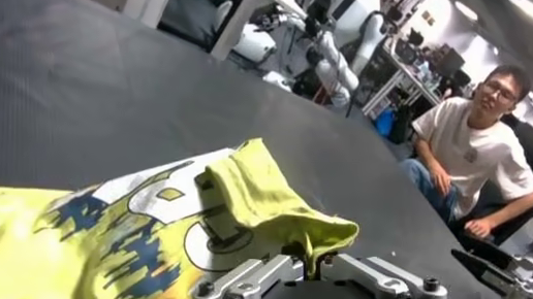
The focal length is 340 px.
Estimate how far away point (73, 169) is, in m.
0.265
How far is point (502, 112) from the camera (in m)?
1.464
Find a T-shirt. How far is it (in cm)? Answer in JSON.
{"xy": [79, 258], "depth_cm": 20.3}
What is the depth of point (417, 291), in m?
0.160
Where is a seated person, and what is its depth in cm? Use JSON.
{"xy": [470, 144], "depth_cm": 154.5}
